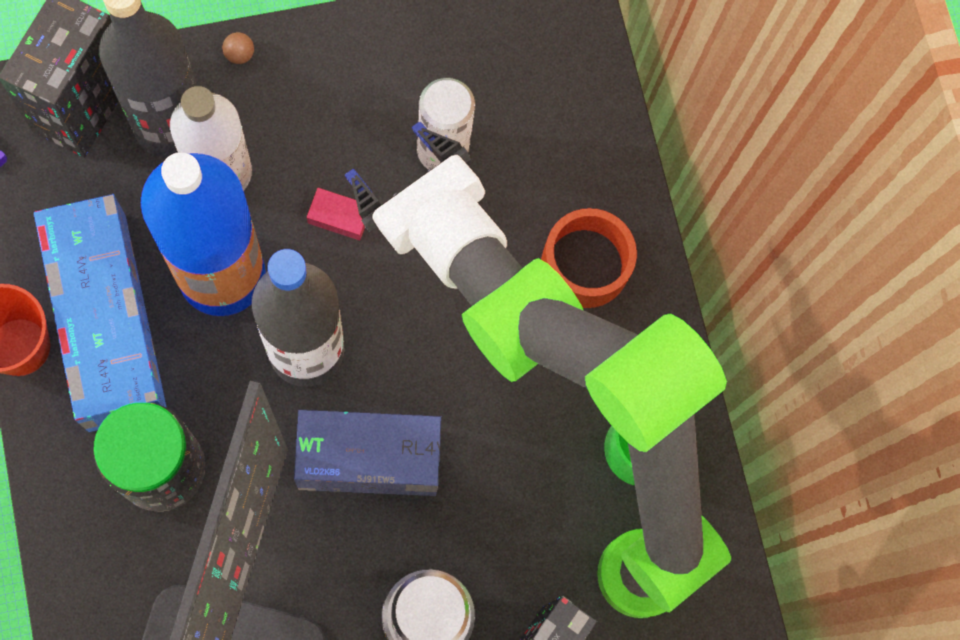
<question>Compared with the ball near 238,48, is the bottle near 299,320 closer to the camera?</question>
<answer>Yes</answer>
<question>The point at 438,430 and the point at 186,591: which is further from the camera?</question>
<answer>The point at 438,430</answer>
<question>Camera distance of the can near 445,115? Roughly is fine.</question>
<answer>1.4 meters</answer>
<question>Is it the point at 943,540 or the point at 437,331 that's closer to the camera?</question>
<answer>The point at 943,540</answer>
